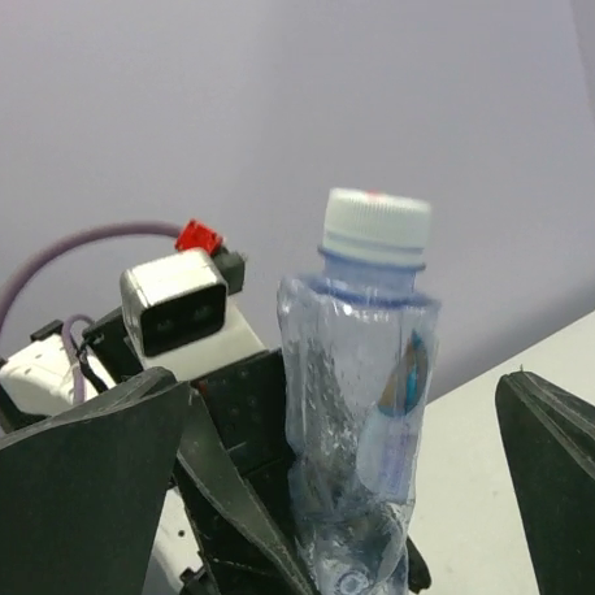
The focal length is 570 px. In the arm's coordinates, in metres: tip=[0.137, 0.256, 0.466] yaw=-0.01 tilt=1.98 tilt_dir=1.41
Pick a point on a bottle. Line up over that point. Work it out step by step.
Bottle: at (356, 315)
Spot straight below the gripper: below the image
Offset right in the image ~ 0.006 m
Offset up in the image ~ 0.035 m
Image right, in the arm's axes = (cos(yaw), sin(yaw)) = (cos(-0.01), sin(-0.01)) = (1.000, -0.010)
Image up, in the arm's axes = (-sin(yaw), cos(yaw)) = (0.010, 1.000)
Move = offset right * image right + offset up * image up = 0.006 * (1.000, -0.010) + 0.035 * (0.010, 1.000) = (0.006, 0.035) m
New position = tip + move = (0.137, 0.256) + (0.006, 0.035) = (0.143, 0.291) m
Length of the move = sqrt(0.006**2 + 0.035**2) = 0.036 m
Already lined up (within 0.02 m)? 0.036 >= 0.02, so no
